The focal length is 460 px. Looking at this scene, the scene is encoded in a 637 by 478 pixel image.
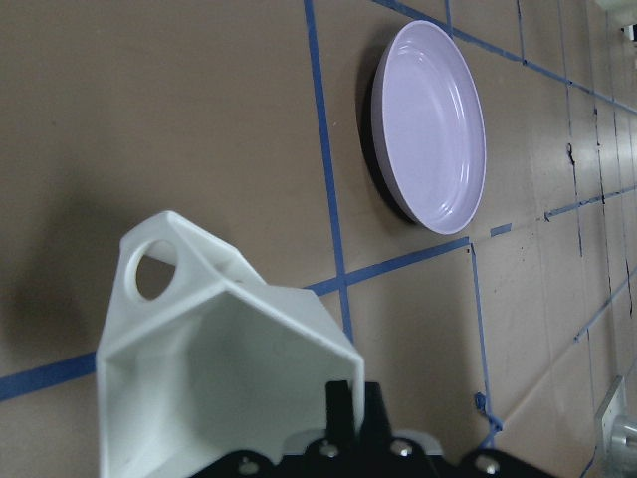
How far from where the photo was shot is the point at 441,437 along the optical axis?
464 millimetres

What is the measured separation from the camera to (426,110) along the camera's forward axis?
46.1 centimetres

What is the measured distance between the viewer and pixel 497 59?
619 millimetres

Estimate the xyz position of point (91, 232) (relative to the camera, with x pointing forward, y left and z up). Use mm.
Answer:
(222, 112, 3)

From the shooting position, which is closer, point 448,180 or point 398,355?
point 398,355

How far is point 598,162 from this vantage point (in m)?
1.058

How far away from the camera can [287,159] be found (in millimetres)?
322

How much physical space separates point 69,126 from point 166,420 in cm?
14.3

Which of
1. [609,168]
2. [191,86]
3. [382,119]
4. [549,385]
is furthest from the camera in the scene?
[609,168]

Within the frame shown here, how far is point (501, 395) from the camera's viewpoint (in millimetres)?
580

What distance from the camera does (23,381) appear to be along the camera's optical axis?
19.7 cm

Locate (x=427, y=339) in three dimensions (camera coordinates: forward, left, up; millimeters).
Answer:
(452, -103, -99)

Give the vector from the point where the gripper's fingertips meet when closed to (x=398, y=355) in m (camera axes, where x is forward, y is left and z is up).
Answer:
(0.253, -0.056, -0.046)

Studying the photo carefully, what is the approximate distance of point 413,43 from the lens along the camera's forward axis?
432 millimetres

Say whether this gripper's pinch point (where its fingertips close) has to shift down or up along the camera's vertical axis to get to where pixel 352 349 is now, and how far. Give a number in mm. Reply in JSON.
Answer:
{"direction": "up", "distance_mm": 19}

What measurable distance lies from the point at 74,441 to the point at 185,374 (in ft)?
0.248

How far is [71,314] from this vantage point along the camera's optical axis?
213 millimetres

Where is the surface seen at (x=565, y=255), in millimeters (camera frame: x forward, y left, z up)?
(822, -434, -31)

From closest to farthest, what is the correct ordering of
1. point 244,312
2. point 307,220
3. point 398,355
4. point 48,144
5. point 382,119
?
point 244,312 < point 48,144 < point 307,220 < point 382,119 < point 398,355

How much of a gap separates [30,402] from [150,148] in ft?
0.437

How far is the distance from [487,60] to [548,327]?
423 mm

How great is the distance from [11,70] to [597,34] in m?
1.280

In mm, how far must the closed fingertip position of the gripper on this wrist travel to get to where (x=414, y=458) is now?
52

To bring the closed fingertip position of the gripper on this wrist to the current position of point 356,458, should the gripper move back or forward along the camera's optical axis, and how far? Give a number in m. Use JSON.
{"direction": "back", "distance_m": 0.049}

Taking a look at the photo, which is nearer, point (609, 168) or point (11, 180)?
point (11, 180)

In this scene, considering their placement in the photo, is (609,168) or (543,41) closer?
(543,41)

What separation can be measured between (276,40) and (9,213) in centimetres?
20.3
